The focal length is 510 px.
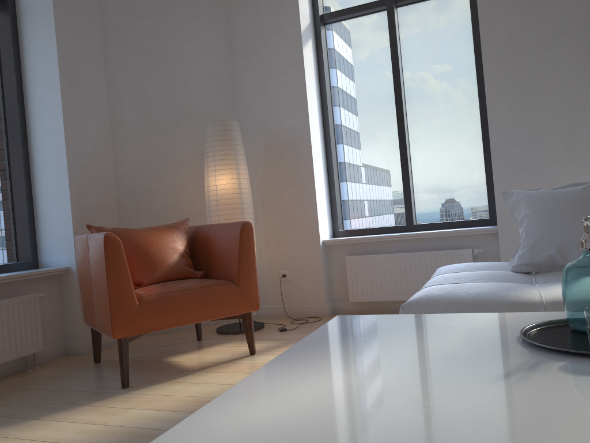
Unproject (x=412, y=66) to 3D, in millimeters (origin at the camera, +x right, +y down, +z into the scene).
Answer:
(959, -1264, 4161)

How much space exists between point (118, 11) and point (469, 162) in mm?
2964

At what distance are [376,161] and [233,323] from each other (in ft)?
5.82

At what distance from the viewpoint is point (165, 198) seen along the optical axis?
4.01 meters

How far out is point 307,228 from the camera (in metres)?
4.05

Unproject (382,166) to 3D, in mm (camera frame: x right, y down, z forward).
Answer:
(731, -456, 4277)

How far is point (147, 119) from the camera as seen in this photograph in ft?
13.1

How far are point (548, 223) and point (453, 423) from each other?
1.89 metres

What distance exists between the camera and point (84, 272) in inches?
116

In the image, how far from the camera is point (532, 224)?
7.93ft

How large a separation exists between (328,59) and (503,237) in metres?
2.10

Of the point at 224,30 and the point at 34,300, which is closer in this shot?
the point at 34,300

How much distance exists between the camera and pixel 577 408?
2.48 feet

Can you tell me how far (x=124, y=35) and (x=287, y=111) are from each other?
54.1 inches

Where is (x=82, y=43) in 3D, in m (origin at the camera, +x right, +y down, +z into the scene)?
(-1.53, -1.28, 3.67)

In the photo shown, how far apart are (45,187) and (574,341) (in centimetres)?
340

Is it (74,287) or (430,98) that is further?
(430,98)

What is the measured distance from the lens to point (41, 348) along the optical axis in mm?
3187

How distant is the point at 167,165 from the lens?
13.2 ft

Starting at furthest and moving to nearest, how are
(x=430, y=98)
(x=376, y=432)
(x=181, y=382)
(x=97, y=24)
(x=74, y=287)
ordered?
(x=430, y=98)
(x=97, y=24)
(x=74, y=287)
(x=181, y=382)
(x=376, y=432)

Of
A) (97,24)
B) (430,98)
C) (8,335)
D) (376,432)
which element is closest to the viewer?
(376,432)

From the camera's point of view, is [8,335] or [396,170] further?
[396,170]

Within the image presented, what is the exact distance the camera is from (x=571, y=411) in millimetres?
744
